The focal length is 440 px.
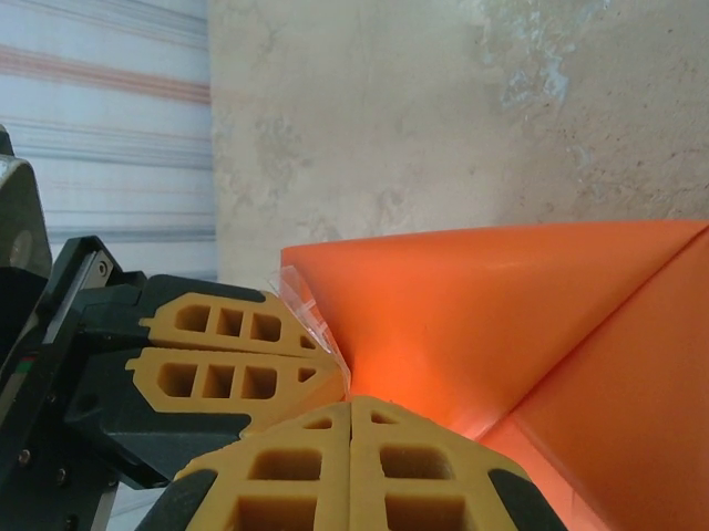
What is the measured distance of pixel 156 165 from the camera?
662 mm

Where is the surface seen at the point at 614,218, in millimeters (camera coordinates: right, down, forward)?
(132, -22, 218)

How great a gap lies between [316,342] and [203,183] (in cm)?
62.3

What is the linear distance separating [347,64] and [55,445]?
1.177 ft

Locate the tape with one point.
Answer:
(314, 321)

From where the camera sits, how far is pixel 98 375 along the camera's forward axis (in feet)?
0.406

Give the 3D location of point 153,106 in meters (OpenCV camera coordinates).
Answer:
(-0.300, -0.236, 0.655)

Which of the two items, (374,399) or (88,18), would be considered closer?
(374,399)

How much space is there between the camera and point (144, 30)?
64.2 cm

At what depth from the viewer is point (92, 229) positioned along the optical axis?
0.615 meters

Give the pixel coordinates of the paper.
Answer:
(499, 321)

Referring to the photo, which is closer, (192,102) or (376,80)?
(376,80)

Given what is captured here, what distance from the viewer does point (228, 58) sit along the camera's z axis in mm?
597

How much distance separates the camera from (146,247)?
659 mm

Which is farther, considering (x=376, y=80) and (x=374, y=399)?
(x=376, y=80)

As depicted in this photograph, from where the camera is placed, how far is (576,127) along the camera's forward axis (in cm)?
23.0

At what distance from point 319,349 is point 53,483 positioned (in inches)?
3.16

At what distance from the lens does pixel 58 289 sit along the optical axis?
144 millimetres

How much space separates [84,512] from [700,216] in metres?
0.258
